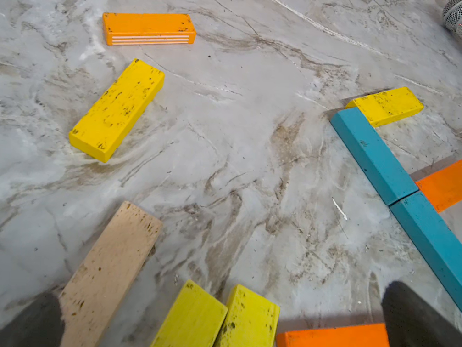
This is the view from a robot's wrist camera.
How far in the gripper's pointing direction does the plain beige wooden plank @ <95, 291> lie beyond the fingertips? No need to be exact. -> 5 cm
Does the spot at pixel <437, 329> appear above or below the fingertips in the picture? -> below
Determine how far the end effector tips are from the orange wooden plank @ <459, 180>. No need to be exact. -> 30 cm
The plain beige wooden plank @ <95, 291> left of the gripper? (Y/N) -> Y
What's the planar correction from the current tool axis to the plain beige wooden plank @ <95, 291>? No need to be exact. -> left by 6 cm and down by 6 cm
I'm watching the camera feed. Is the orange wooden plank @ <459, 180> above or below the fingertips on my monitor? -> above
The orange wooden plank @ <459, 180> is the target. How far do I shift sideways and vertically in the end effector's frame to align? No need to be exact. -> right by 23 cm and down by 8 cm
